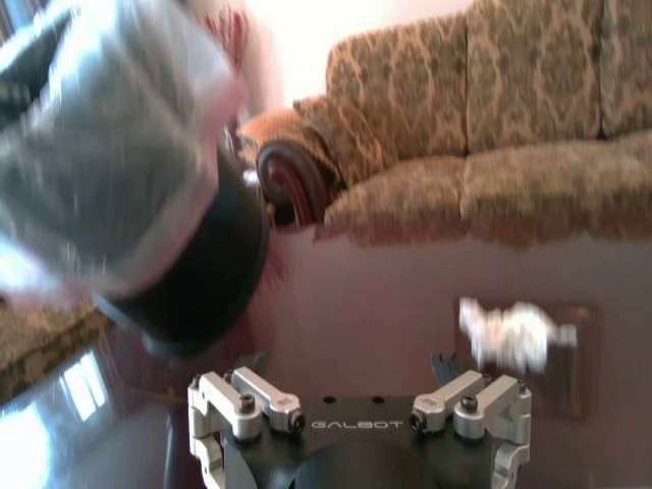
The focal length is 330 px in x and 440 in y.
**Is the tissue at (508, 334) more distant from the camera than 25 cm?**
Yes.

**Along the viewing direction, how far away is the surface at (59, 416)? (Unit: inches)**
18.6 in.

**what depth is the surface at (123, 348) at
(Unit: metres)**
0.597 m.

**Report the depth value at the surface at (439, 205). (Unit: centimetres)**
121.6 cm.

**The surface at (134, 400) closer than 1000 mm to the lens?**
Yes.

